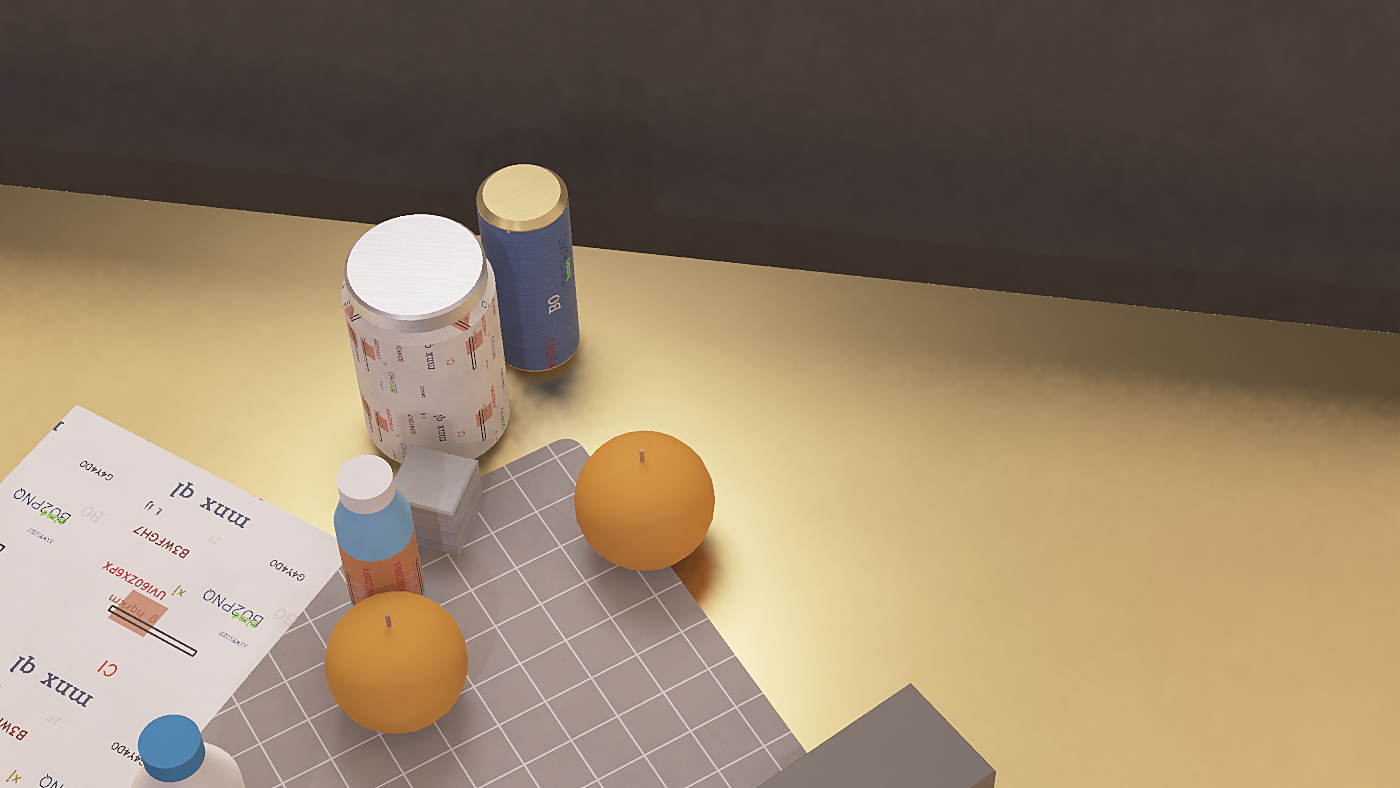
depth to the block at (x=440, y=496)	1.4m.
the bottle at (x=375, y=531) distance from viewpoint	1.4m.
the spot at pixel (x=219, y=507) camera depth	1.5m.
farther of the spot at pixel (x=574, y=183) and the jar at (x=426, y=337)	The spot at pixel (x=574, y=183).
